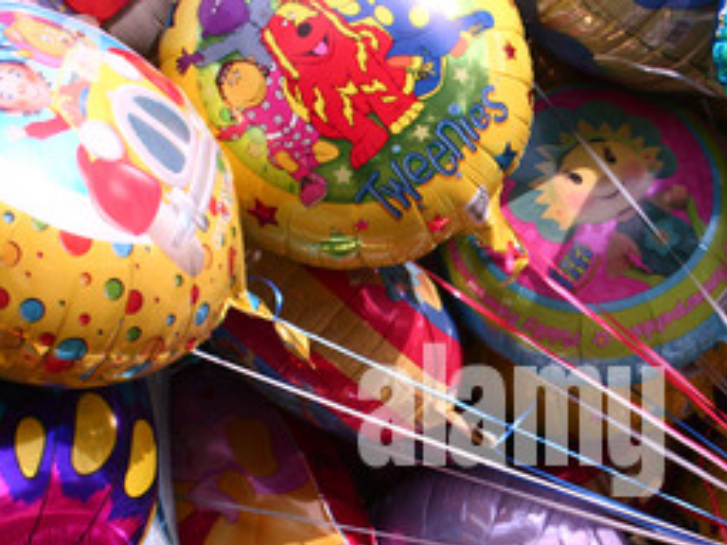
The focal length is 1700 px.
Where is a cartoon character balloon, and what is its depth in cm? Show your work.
Location: (617, 239)
Endpoints: (501, 356), (717, 137)
Size in pixels = sqrt((717 - 501)**2 + (356 - 137)**2) = 308 px
True size ~ 40.2 cm
Depth = focal length * true size / size in pixels = 1700 * 40.2 / 308 = 221.9 cm
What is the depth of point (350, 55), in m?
1.909
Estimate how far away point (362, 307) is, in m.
2.130
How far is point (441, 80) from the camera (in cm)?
193.2
